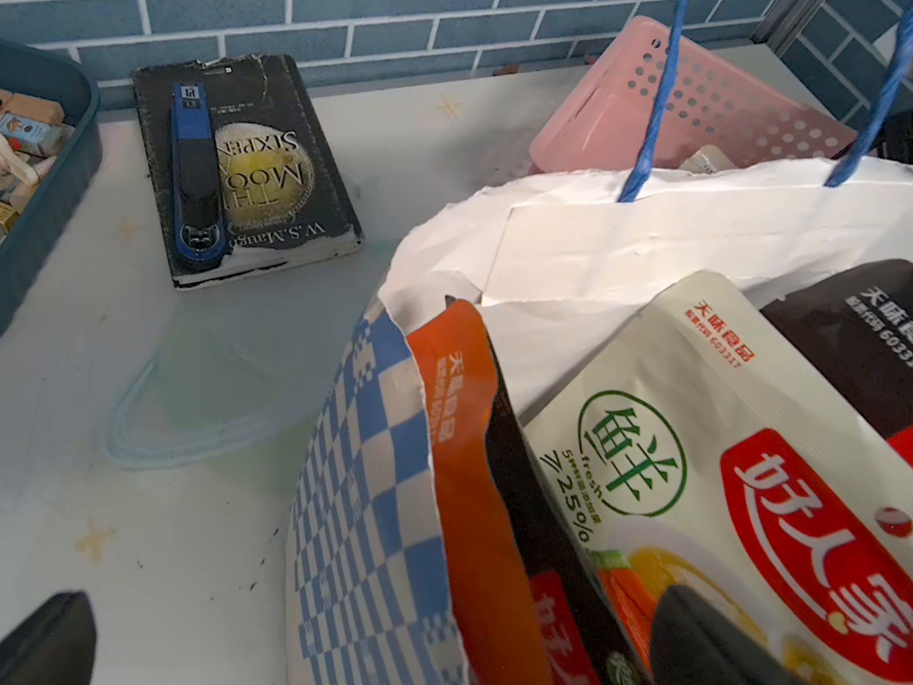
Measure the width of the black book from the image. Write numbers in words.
Fifteen centimetres.

